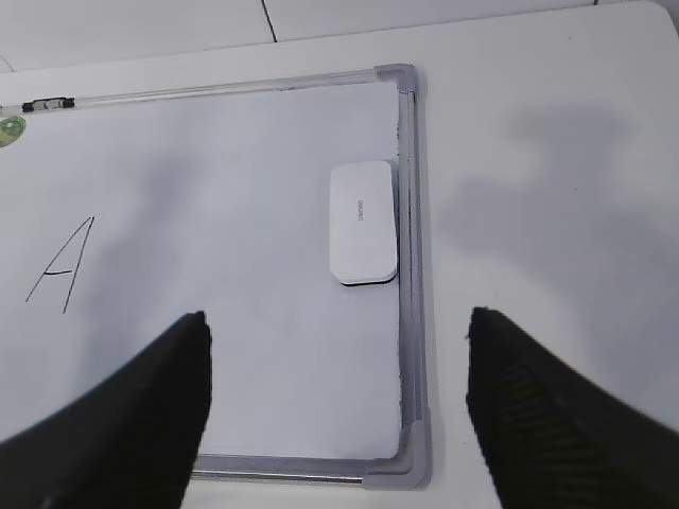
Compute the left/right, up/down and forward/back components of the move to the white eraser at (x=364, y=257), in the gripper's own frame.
right: 3.0 cm, down: 13.8 cm, forward: 31.6 cm
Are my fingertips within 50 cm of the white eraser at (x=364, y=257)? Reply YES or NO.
YES
